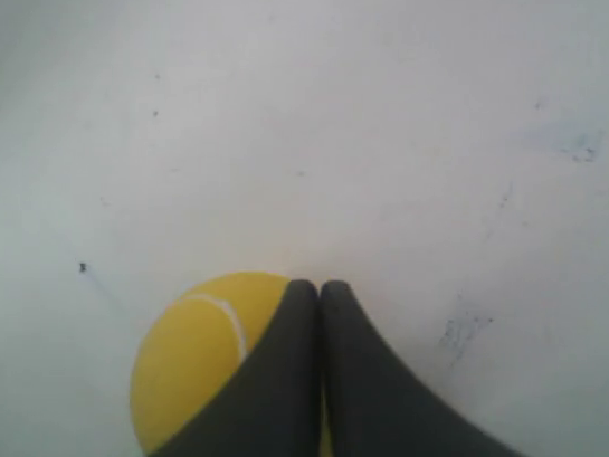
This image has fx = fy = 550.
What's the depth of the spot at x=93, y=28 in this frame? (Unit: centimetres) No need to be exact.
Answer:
20 centimetres
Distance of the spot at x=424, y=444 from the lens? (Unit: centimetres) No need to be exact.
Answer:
7 centimetres
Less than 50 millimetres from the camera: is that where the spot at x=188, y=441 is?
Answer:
no
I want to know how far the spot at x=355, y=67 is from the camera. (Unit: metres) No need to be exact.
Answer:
0.18 metres
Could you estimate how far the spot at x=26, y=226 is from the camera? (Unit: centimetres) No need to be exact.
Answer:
20 centimetres
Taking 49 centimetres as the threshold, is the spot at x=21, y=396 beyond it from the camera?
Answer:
no
